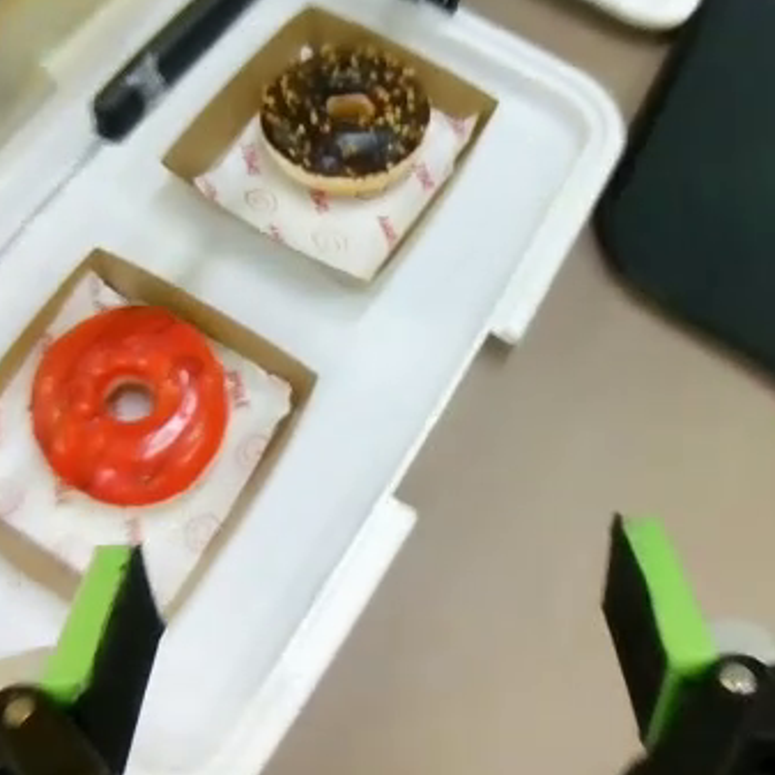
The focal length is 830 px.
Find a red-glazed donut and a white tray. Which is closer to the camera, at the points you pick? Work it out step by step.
Red-glazed donut: pixel (143, 461), depth ≈ 34.9 cm
White tray: pixel (353, 332), depth ≈ 41.9 cm
Compare the depths: 34.9 < 41.9
Closer to the camera: red-glazed donut
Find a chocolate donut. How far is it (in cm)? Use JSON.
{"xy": [343, 116], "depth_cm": 44.7}
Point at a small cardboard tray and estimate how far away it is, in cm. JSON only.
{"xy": [134, 281], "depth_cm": 39.8}
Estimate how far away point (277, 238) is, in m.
0.422
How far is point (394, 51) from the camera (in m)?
0.468
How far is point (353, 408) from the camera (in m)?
0.402
